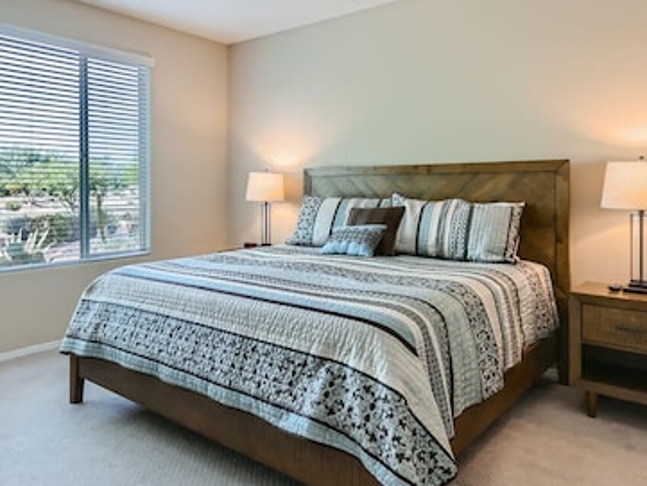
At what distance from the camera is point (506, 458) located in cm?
245

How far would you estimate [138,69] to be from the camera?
4.25 meters

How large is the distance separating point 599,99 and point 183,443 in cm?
306

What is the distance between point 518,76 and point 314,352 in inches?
101

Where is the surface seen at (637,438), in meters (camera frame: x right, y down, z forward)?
(1.48, 0.91, 2.67)

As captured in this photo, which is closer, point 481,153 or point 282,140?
point 481,153

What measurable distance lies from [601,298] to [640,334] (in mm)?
230

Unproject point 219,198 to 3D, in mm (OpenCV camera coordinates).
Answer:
(-1091, -475, 5139)

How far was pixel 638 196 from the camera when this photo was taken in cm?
271

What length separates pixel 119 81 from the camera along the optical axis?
4108 mm

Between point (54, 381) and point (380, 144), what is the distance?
2894mm

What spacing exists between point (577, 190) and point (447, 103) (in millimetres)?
1071

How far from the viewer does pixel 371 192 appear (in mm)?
4123

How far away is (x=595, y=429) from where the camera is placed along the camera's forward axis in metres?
2.76

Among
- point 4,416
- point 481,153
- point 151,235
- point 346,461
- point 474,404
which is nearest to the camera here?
point 346,461

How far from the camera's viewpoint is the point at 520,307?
9.11 ft

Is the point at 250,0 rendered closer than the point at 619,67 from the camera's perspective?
No

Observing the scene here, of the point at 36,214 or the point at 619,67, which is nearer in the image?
the point at 619,67

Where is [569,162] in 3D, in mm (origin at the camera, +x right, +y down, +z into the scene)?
(1521, -522, 3301)

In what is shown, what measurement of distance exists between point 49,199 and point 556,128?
12.0 feet

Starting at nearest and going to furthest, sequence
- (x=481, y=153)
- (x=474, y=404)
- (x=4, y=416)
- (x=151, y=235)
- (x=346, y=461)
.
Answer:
(x=346, y=461) < (x=474, y=404) < (x=4, y=416) < (x=481, y=153) < (x=151, y=235)

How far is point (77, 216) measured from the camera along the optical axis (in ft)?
12.9

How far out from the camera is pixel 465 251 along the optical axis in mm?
3233
